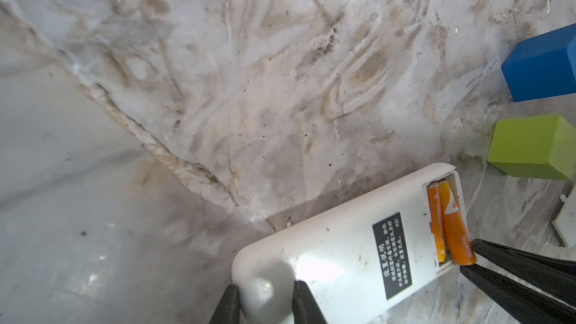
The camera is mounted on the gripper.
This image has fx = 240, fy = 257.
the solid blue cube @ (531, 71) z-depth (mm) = 154
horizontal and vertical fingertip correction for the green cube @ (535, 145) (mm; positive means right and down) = (167, -33)
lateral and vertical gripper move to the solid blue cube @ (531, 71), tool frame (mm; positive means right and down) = (177, -69)
